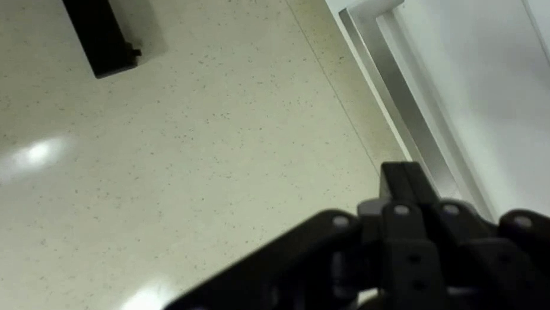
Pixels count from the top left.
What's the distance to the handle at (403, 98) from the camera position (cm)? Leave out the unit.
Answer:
22.9
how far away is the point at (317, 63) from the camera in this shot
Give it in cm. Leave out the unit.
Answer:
100.6
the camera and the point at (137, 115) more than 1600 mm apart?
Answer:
No.
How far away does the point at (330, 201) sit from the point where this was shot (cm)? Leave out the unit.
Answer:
103.2
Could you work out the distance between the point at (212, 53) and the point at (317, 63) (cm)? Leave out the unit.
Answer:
23.9
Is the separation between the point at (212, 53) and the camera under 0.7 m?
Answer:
No.
